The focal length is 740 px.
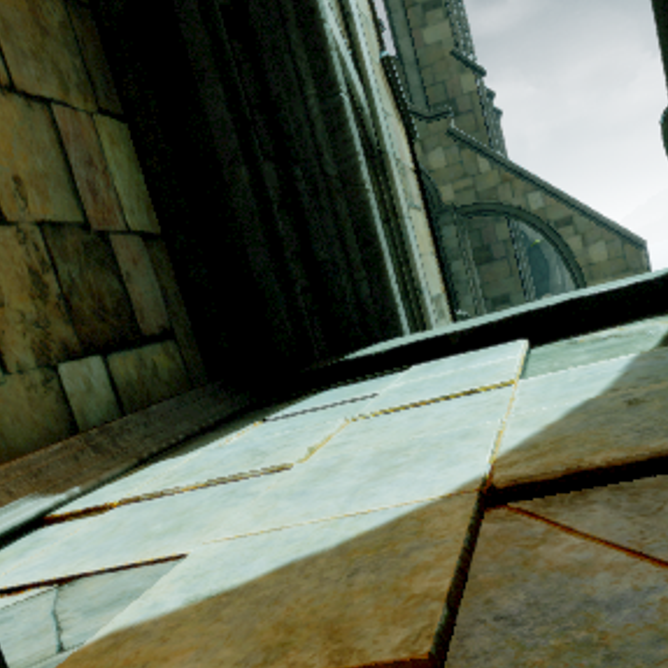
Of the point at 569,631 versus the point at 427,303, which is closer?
the point at 569,631

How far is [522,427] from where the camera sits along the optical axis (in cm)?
222

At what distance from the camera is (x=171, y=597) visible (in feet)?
5.30

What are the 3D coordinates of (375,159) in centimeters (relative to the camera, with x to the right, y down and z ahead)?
(57, -212, 977)

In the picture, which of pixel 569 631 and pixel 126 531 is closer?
pixel 569 631

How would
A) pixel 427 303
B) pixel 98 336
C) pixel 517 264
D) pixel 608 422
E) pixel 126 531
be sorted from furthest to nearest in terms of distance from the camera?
pixel 517 264, pixel 427 303, pixel 98 336, pixel 126 531, pixel 608 422

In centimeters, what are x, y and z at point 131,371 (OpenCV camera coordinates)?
(-120, 25, 459)

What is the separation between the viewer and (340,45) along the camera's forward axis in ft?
29.8

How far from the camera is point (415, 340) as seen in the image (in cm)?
516

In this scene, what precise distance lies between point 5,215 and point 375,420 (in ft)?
7.04

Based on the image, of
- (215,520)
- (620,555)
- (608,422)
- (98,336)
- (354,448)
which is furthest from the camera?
(98,336)

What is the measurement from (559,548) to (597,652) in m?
0.40

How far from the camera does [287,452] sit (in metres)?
3.02

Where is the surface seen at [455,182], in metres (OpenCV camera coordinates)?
(3.98, -4.70, 24.70)

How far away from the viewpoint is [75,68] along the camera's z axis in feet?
16.4

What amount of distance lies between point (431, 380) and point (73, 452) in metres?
1.86

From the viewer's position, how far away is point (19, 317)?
3.83m

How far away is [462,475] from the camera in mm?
1933

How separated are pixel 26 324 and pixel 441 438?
2.36 meters

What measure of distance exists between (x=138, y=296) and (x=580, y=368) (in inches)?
115

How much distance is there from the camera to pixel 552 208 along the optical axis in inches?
941

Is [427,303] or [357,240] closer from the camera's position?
[357,240]

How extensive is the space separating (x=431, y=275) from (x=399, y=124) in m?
2.33
